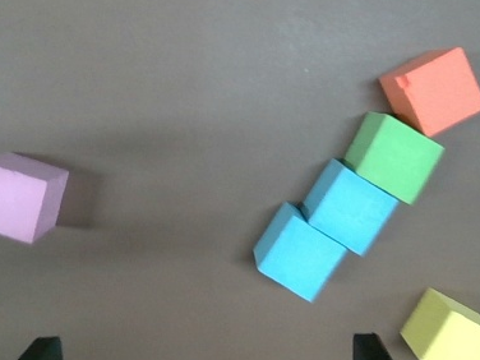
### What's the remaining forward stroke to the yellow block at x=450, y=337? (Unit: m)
0.280 meters

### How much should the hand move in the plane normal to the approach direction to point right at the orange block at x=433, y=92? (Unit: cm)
right 18.0 centimeters and up 8.8 centimeters

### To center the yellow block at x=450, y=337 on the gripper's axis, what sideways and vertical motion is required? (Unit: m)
right 0.208 meters and down 0.139 meters

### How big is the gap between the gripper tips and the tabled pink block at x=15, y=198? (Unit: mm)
324 millimeters

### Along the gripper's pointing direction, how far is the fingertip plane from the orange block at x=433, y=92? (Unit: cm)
27.4 centimeters

